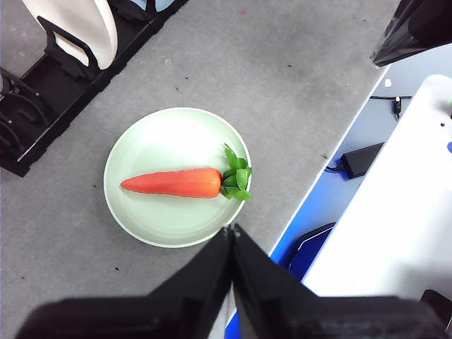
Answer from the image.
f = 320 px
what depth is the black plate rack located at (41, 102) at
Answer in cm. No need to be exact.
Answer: about 48 cm
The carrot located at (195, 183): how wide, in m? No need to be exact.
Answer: about 0.03 m
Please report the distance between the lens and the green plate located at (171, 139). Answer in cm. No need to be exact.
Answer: about 48 cm
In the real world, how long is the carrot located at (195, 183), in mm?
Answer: about 139 mm
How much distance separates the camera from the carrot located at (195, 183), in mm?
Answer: about 419 mm
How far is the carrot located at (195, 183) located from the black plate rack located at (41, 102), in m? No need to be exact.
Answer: about 0.27 m
